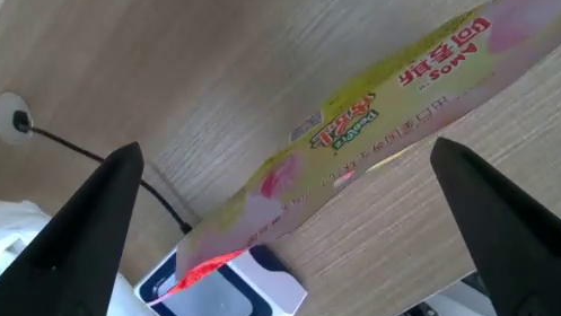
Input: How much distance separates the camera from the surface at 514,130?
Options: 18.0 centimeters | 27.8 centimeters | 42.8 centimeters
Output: 27.8 centimeters
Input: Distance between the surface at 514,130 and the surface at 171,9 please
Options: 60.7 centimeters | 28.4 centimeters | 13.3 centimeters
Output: 28.4 centimeters
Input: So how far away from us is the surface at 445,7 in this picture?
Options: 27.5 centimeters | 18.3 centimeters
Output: 27.5 centimeters
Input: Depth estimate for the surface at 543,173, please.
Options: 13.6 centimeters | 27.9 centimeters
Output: 27.9 centimeters
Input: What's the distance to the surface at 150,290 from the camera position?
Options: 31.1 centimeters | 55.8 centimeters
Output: 31.1 centimeters
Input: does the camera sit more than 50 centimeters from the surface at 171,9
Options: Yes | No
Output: No
